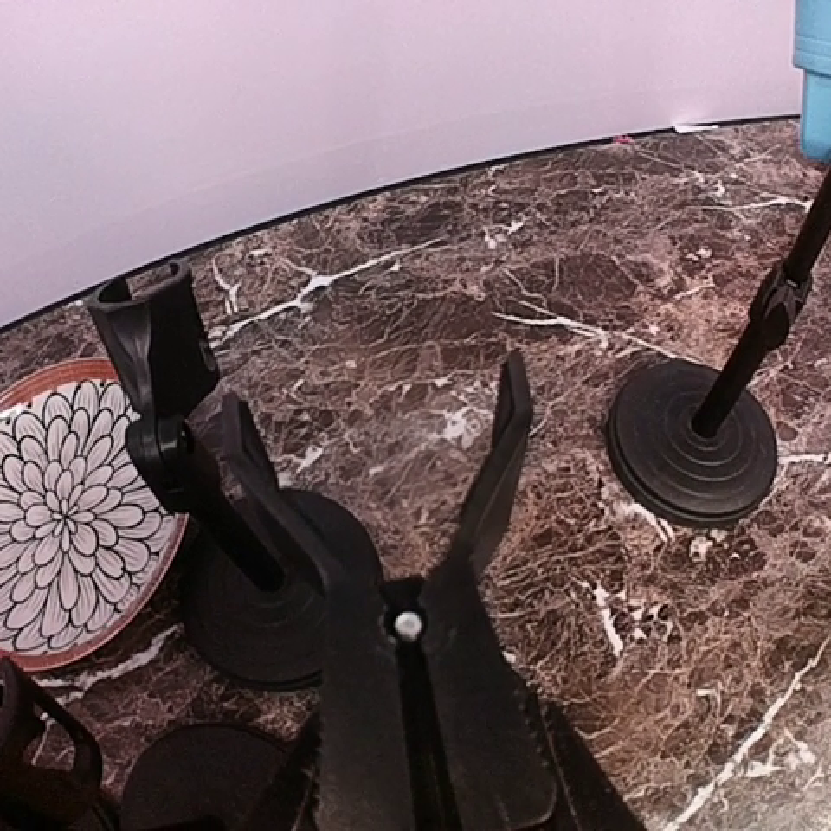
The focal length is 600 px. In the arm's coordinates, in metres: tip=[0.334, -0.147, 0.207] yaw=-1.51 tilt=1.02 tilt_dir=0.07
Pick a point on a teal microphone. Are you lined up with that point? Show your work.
Teal microphone: at (826, 25)
Going straight down, the gripper lands at: (436, 732)
Gap right in the image ≈ 0.142 m
Gap up in the image ≈ 0.185 m
Image right, in the arm's axes = (cos(yaw), sin(yaw)) = (cos(-1.51), sin(-1.51)) = (0.061, -0.998)
Image up, in the arm's axes = (-sin(yaw), cos(yaw)) = (0.998, 0.061)
Move = gap right · image right + gap up · image up = 0.142 · (0.061, -0.998) + 0.185 · (0.998, 0.061) = (0.193, -0.130) m
New position = tip + move = (0.334, -0.147) + (0.193, -0.130) = (0.527, -0.277) m
Distance to move = √(0.193² + (-0.130)²) = 0.233 m
Lined up (within 0.02 m)? 0.233 ≥ 0.02, so no
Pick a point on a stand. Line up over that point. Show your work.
Stand: at (691, 449)
Going straight down, the gripper lands at: (436, 732)
Gap right in the image ≈ 0.146 m
Gap up in the image ≈ 0.156 m
Image right, in the arm's axes = (cos(yaw), sin(yaw)) = (cos(-1.51), sin(-1.51)) = (0.061, -0.998)
Image up, in the arm's axes = (-sin(yaw), cos(yaw)) = (0.998, 0.061)
Move = gap right · image right + gap up · image up = 0.146 · (0.061, -0.998) + 0.156 · (0.998, 0.061) = (0.165, -0.136) m
New position = tip + move = (0.334, -0.147) + (0.165, -0.136) = (0.499, -0.283) m
Distance to move = √(0.165² + (-0.136)²) = 0.214 m
Lined up to begin with (within 0.02 m)? 0.214 ≥ 0.02, so no
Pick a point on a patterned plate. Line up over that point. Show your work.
Patterned plate: at (49, 541)
Going straight down, the gripper lands at: (436, 732)
Gap right in the image ≈ -0.241 m
Gap up in the image ≈ 0.108 m
Image right, in the arm's axes = (cos(yaw), sin(yaw)) = (cos(-1.51), sin(-1.51)) = (0.061, -0.998)
Image up, in the arm's axes = (-sin(yaw), cos(yaw)) = (0.998, 0.061)
Move = gap right · image right + gap up · image up = -0.241 · (0.061, -0.998) + 0.108 · (0.998, 0.061) = (0.093, 0.247) m
New position = tip + move = (0.334, -0.147) + (0.093, 0.247) = (0.427, 0.100) m
Distance to move = √(0.093² + 0.247²) = 0.264 m
Lined up to begin with (within 0.02 m)? 0.264 ≥ 0.02, so no
